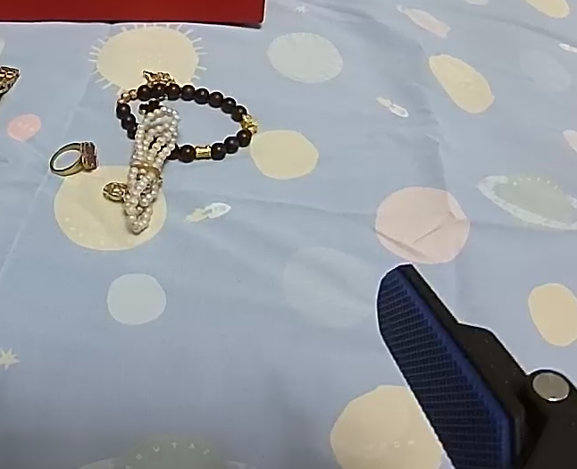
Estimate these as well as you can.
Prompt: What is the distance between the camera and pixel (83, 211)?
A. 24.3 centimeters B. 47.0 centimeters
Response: A.

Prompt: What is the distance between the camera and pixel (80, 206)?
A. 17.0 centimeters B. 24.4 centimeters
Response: B.

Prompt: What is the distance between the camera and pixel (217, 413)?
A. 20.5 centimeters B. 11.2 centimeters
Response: A.

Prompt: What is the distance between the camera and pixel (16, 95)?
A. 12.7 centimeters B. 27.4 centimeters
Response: B.

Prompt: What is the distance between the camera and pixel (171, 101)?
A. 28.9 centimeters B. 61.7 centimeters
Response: A.

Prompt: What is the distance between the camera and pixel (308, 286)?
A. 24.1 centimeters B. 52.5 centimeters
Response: A.

